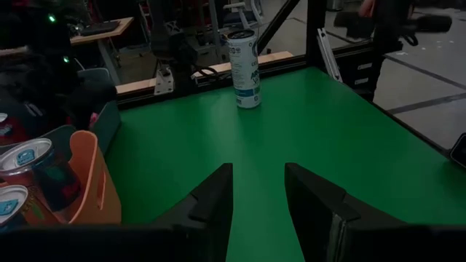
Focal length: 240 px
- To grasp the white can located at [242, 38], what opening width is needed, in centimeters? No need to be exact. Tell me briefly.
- Approximately 5 cm.
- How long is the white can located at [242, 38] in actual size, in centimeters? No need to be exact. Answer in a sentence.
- I'd guess 16 cm.
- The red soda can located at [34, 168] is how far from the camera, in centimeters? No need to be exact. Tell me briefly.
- Close to 24 cm.
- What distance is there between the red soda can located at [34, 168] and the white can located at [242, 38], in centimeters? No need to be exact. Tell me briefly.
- Around 37 cm.
